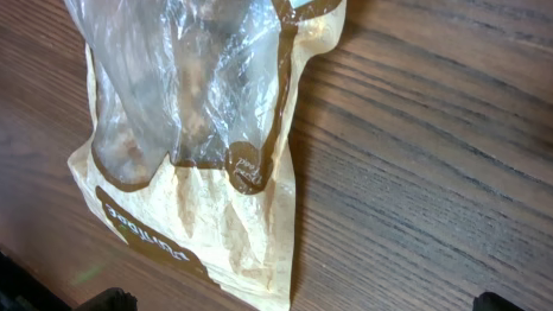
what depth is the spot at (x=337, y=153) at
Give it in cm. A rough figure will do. 15 centimetres.
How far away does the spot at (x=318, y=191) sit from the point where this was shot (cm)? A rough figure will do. 16 centimetres.
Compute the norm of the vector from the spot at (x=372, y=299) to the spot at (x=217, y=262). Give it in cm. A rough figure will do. 7 centimetres.
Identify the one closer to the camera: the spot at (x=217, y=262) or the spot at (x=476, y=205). The spot at (x=476, y=205).
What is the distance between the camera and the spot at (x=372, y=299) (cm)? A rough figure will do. 17 centimetres.
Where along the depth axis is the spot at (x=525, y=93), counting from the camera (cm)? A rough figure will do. 10 centimetres.
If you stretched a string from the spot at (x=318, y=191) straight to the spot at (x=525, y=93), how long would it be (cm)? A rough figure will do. 9 centimetres.
